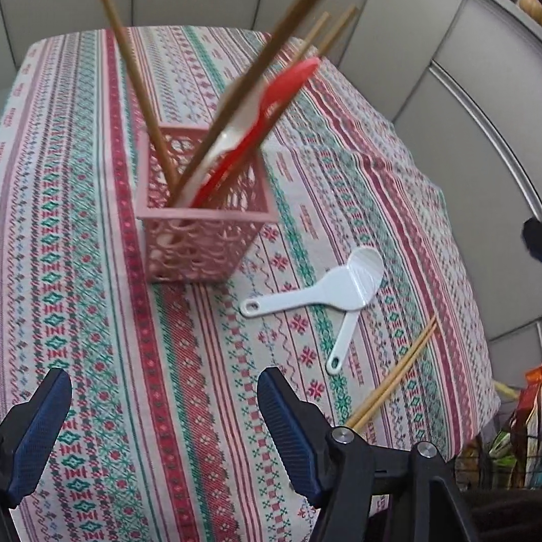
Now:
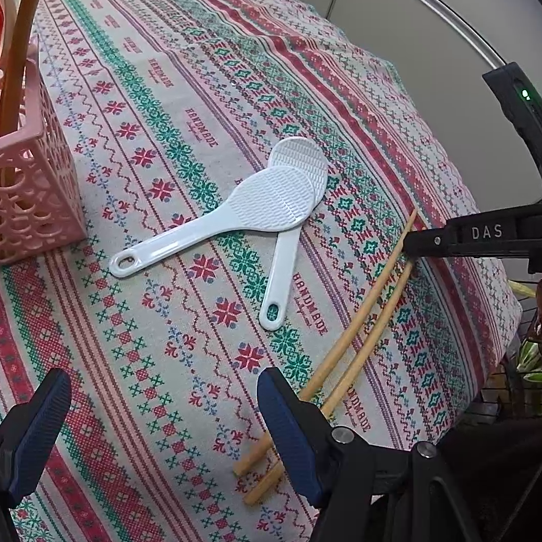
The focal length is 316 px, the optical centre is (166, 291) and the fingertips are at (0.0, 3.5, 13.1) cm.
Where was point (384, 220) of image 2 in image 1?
[411, 316]
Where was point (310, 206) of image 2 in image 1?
[368, 298]
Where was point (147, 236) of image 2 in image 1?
[267, 292]
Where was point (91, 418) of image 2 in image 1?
[206, 412]
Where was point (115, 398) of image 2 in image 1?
[226, 400]
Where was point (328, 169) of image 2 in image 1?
[383, 273]
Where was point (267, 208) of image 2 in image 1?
[342, 293]
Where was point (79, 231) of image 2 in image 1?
[225, 275]
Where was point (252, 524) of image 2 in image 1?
[295, 511]
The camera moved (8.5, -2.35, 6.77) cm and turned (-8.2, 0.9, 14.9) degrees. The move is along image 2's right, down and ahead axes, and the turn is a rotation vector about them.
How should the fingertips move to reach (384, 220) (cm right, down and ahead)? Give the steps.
Match in image 1: (411, 316)
Lens distortion: too large to triangulate
Depth by eye ≈ 19.3 cm
Right of the camera ≈ 16.5 cm
Down from the camera ≈ -5.4 cm
Offset = (right, down, depth) − fingertips = (16.5, -5.4, 19.3) − (0.0, 3.5, 13.1) = (16.5, -8.9, 6.2) cm
Would the fingertips close on that exact spot? no
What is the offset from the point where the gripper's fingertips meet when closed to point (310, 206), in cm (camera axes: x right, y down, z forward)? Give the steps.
Match in image 1: (368, 298)
Lens distortion: too large to triangulate
Depth by eye ≈ 18.1 cm
Right of the camera ≈ 9.1 cm
Down from the camera ≈ -5.4 cm
Offset = (right, down, depth) − fingertips = (9.1, -5.4, 18.1) − (0.0, 3.5, 13.1) = (9.1, -8.9, 5.0) cm
Would the fingertips close on that exact spot? no
